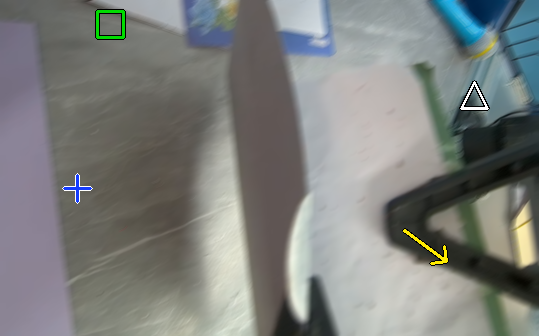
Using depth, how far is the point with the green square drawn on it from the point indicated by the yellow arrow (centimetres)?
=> 25.4
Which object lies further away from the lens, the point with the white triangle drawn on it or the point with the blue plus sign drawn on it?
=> point with the white triangle drawn on it
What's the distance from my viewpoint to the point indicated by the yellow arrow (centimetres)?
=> 10.5
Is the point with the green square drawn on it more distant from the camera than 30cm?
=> nope
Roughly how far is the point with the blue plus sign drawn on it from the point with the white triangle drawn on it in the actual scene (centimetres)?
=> 59.4
